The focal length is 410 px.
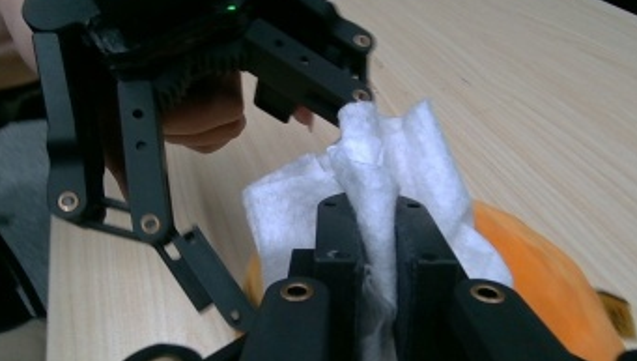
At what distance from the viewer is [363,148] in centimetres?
11.2

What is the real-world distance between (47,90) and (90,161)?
0.90 inches

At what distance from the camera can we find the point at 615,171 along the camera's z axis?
0.280 meters

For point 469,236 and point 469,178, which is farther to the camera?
point 469,178

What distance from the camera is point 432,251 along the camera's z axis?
75 millimetres

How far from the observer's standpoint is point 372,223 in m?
0.092

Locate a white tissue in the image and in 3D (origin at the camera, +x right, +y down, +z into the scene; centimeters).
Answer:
(389, 187), at (1.7, 0.2, 9.6)

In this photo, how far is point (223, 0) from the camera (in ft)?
0.441

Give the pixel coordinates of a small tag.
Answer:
(619, 315)

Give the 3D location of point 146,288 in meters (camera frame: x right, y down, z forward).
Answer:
(-0.096, 0.061, 0.226)

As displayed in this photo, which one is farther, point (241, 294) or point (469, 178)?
point (469, 178)

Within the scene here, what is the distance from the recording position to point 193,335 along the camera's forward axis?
0.675 feet

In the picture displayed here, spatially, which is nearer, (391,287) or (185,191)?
(391,287)

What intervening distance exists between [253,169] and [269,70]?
0.156m

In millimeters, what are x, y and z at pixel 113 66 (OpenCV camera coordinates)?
(-62, -34, 124)

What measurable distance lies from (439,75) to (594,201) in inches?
6.78

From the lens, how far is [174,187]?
0.282 meters

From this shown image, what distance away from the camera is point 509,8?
1.555 feet

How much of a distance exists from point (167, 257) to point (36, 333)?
9.98 inches
